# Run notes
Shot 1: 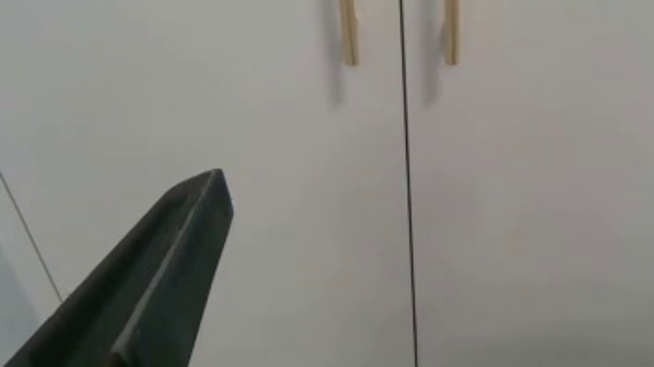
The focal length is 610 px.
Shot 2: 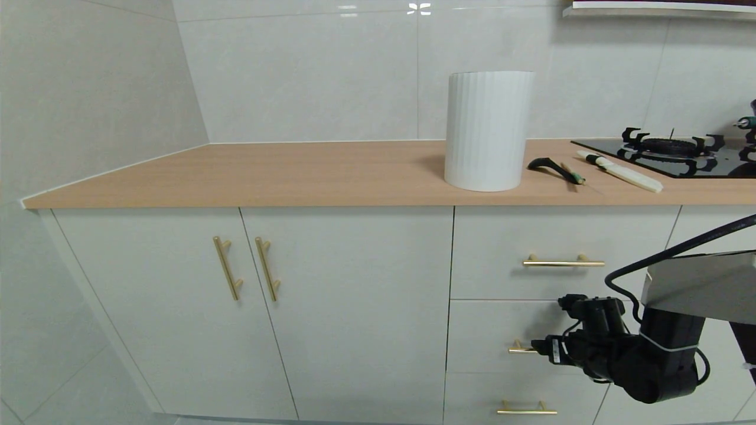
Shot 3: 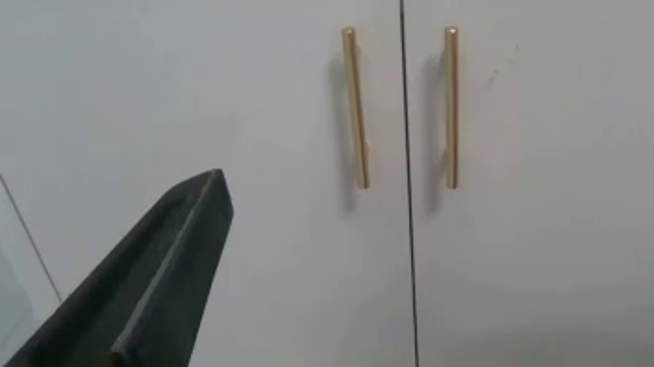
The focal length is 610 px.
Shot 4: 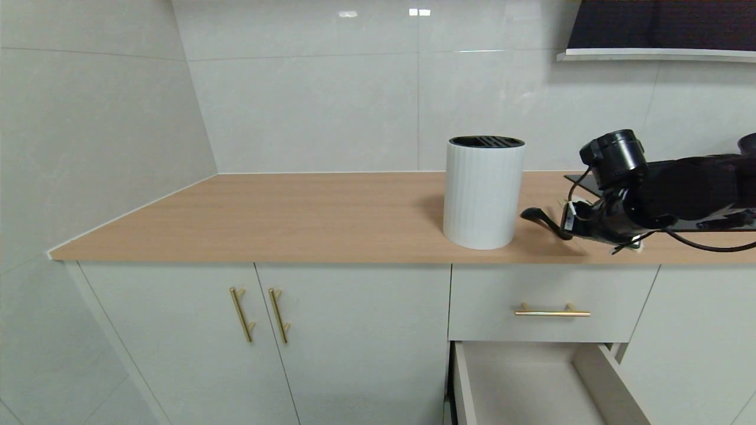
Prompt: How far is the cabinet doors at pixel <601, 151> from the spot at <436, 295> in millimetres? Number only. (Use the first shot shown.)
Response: 241

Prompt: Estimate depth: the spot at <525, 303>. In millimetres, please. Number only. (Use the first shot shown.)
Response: 651

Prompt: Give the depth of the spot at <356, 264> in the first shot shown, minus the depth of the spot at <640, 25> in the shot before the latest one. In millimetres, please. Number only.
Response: 181

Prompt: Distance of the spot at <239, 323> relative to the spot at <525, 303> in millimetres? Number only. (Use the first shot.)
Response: 333

